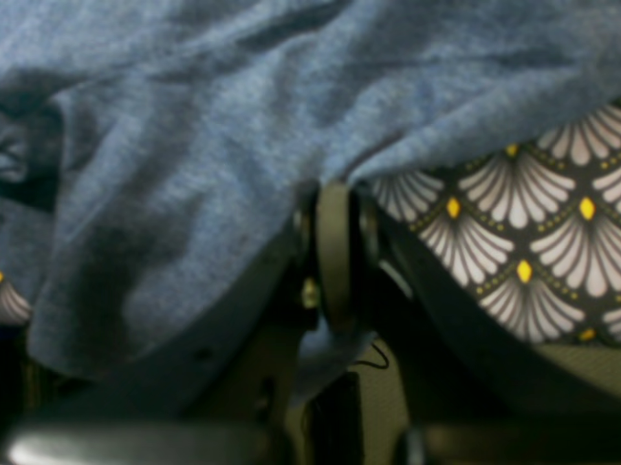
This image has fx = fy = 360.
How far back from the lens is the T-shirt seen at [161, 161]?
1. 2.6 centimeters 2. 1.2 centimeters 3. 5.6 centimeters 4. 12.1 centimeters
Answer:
4
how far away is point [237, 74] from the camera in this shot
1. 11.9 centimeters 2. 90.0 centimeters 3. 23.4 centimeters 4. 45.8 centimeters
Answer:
1
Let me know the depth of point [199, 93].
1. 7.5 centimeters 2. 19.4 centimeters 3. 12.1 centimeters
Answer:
3
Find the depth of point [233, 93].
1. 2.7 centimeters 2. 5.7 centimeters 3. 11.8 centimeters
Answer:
3
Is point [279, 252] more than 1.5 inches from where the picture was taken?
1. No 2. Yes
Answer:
2
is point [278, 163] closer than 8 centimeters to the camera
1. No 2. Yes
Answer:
1
